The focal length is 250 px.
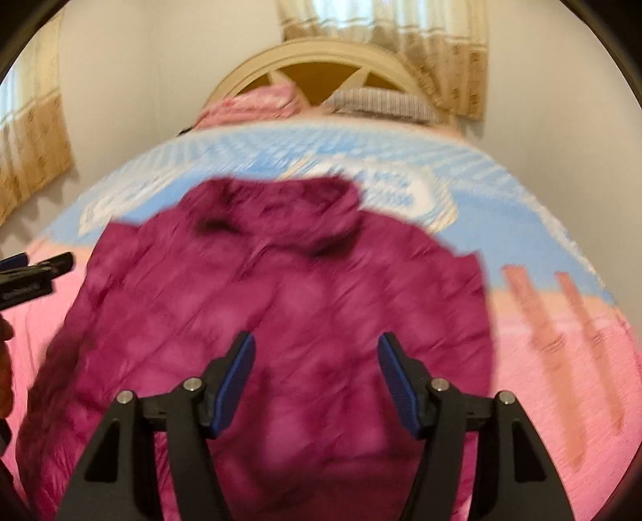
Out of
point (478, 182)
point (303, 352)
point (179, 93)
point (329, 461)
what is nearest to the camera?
point (329, 461)

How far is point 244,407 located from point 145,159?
1056 mm

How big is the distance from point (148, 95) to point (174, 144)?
134.6 centimetres

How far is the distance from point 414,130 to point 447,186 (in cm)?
68.8

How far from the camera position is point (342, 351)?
0.156 metres

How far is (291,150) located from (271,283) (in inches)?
19.88

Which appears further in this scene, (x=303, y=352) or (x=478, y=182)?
(x=478, y=182)

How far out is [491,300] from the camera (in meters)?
0.217

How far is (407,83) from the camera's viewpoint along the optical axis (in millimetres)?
1131

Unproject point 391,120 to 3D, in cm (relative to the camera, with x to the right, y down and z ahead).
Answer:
(40.7, -81.5, 107.4)

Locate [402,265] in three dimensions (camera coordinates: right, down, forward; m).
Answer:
(0.080, -0.007, 0.213)

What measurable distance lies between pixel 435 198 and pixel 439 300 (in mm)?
284

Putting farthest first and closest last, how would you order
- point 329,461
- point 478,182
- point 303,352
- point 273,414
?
point 478,182
point 303,352
point 273,414
point 329,461

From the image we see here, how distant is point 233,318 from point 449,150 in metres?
0.842

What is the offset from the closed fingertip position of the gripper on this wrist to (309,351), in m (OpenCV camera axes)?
(-0.004, 0.015, 0.027)

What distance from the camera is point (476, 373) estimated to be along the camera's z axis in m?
0.132

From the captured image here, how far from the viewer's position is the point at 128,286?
183 millimetres

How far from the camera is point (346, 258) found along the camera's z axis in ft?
0.753

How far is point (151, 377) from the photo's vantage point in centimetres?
13.2

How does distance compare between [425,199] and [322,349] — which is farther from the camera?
[425,199]

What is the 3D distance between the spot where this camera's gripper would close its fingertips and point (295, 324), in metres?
0.046

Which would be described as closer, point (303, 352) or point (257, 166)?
point (303, 352)

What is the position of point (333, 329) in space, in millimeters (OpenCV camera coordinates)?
(13, 39, 169)

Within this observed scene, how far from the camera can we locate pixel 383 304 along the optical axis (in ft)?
0.602

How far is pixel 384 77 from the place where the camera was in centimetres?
114.2

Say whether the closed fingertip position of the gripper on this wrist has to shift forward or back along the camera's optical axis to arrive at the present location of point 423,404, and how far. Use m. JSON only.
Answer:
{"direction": "back", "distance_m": 0.063}

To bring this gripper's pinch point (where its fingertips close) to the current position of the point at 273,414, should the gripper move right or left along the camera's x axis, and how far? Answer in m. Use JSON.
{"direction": "left", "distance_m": 0.025}
